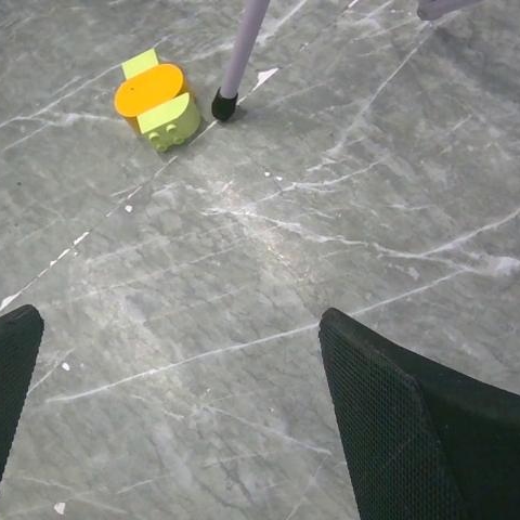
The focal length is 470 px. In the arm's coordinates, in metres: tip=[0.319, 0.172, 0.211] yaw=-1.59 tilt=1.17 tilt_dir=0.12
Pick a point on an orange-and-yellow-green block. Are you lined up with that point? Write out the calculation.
Orange-and-yellow-green block: at (154, 98)
Where the gripper would land if lowered vertically: (280, 359)
Offset right in the picture ≈ -0.089 m
Offset up in the picture ≈ 0.212 m
Picture right, in the arm's axes = (cos(yaw), sin(yaw)) = (cos(-1.59), sin(-1.59)) = (-0.019, -1.000)
Picture up, in the arm's axes = (-sin(yaw), cos(yaw)) = (1.000, -0.019)
Move = offset right × picture right + offset up × picture up = -0.089 × (-0.019, -1.000) + 0.212 × (1.000, -0.019) = (0.214, 0.085) m
Target = tip + move = (0.319, 0.172) + (0.214, 0.085) = (0.533, 0.257) m
Distance to move = √(0.214² + 0.085²) = 0.230 m
Lined up (within 0.02 m)? 0.230 ≥ 0.02, so no
